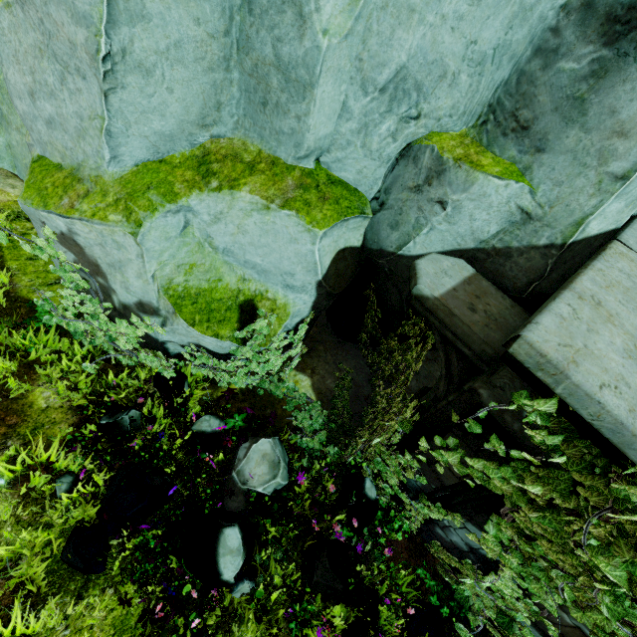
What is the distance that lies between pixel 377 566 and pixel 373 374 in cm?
314

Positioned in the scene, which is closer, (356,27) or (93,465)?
(356,27)

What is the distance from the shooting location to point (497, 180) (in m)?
3.39

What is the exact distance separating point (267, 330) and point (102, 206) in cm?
243

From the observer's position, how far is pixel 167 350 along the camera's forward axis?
199 inches

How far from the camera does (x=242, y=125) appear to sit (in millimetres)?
3920

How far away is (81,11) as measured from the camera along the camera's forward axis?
272 centimetres

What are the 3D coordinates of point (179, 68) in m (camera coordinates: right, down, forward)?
(-1.40, -2.53, 3.22)

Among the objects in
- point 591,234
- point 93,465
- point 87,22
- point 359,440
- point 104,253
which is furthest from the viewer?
point 359,440

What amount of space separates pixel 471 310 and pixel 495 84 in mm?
2527

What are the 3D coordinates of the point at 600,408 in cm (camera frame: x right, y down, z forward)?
(165, 53, 186)

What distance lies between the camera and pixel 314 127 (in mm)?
3613

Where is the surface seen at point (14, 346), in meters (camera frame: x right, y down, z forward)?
(-3.95, 0.37, 4.14)

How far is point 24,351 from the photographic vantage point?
426 cm

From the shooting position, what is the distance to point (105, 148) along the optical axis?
3547 mm

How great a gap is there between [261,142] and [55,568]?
5.16m

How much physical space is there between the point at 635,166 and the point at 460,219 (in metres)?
1.53

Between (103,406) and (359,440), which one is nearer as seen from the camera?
(103,406)

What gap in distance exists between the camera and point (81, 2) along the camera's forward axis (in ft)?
8.79

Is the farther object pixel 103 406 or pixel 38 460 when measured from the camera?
pixel 103 406

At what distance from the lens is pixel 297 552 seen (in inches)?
149

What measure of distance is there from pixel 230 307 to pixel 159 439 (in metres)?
1.99

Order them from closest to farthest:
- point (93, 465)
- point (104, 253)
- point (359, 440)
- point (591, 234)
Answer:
1. point (591, 234)
2. point (93, 465)
3. point (104, 253)
4. point (359, 440)
